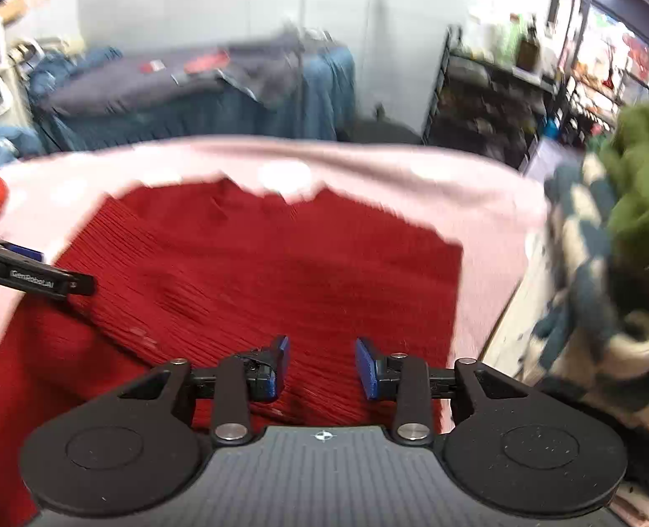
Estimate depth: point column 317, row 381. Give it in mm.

~169 millimetres

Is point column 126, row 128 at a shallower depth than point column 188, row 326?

nope

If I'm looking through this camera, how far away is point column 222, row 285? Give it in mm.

~227 millimetres

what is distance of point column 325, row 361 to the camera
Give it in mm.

~178 millimetres

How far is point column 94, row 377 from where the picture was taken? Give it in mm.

~173 millimetres

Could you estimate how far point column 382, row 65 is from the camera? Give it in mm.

~985 millimetres

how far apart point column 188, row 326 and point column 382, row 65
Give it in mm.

~1159 millimetres

